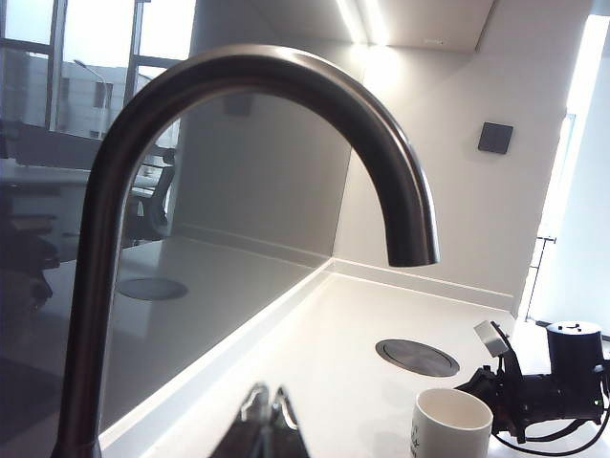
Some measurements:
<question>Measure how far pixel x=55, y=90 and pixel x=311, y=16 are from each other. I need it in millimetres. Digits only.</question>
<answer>674</answer>
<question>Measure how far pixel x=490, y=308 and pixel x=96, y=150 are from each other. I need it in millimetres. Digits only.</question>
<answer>1226</answer>
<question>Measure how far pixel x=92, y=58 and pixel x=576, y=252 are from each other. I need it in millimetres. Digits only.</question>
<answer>3544</answer>
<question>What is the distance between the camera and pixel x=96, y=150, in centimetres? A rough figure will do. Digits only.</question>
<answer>38</answer>
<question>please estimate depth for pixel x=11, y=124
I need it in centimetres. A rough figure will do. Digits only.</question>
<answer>30</answer>
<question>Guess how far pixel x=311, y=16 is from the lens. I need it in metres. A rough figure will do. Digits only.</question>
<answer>0.88</answer>
